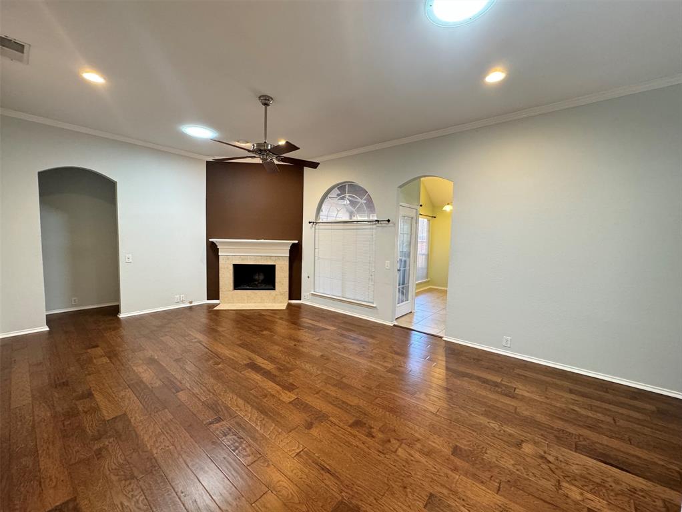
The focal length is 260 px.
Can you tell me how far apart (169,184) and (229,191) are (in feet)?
3.59

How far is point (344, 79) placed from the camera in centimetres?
264

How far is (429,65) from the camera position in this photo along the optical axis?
7.89ft

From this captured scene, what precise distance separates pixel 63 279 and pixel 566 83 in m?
8.10

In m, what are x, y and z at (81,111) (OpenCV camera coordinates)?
(-3.51, -1.95, 3.52)

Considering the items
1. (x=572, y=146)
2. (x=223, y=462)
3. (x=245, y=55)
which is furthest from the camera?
(x=572, y=146)

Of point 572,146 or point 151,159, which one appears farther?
point 151,159

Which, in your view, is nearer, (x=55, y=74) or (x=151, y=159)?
(x=55, y=74)

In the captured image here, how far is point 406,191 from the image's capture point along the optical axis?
4.86m

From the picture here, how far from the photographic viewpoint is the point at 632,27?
6.33 feet

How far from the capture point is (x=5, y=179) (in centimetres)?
352

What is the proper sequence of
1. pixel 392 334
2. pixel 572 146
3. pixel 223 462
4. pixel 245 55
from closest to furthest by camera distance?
pixel 223 462 < pixel 245 55 < pixel 572 146 < pixel 392 334

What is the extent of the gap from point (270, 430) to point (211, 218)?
188 inches

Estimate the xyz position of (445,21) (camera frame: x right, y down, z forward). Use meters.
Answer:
(0.76, -1.71, 1.89)

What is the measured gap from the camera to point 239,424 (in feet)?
6.97

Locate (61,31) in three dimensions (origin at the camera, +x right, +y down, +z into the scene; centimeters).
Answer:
(-226, -182, 211)

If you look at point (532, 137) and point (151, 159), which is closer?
point (532, 137)

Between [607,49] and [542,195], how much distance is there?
146 cm

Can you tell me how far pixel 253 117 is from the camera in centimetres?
358

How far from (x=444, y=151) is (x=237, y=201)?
167 inches

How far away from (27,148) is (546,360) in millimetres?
7537

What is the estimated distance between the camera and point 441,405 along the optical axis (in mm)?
2434

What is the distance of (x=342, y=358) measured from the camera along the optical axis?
331 cm
